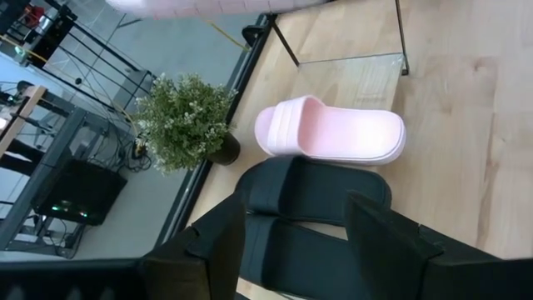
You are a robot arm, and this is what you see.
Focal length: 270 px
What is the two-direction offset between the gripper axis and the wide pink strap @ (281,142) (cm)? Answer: Go 0.9 centimeters to the right and 7.0 centimeters down.
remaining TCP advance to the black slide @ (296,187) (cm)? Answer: 24.9 centimeters in the pointing direction.
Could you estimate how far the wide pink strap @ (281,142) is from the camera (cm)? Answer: The depth is 41.3 centimeters.
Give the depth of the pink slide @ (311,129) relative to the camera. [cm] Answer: I'd say 41.3 centimeters.
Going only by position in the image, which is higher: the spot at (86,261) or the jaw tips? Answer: The jaw tips are higher in the image.
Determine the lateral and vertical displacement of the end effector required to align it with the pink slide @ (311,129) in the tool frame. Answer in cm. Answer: Aligning the claw with the pink slide @ (311,129) in the gripper's own frame takes 5.5 centimeters to the right and 5.2 centimeters down.
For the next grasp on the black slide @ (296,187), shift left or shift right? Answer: It's right for the black slide @ (296,187).
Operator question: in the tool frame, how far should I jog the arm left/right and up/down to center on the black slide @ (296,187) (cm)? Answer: The sideways and vertical offset from the gripper's axis to the black slide @ (296,187) is 2.9 centimeters to the right and 12.3 centimeters down.
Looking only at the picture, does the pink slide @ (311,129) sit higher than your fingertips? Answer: Yes.
